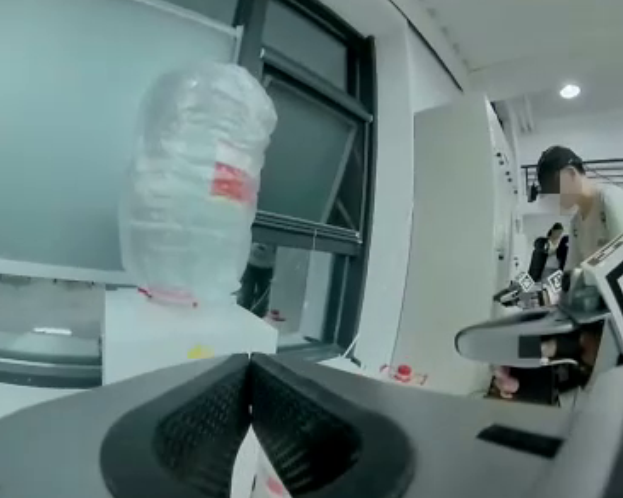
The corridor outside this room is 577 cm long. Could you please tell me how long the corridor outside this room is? The corridor outside this room is 577 cm long.
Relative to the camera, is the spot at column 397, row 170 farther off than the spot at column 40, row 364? Yes
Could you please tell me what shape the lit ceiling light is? The lit ceiling light looks round.
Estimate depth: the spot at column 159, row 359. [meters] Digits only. 0.313
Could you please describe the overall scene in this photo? This is an indoor room with white walls and dark-framed windows, seen from just behind a dark gripper. A large, clear plastic water bottle stands upside down on a white base to the left. On the right, a person in a dark cap is looking down near some equipment.
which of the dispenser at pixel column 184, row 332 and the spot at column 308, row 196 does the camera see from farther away spot at column 308, row 196
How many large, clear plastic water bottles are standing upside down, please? There is one large, clear plastic water bottle standing upside down.
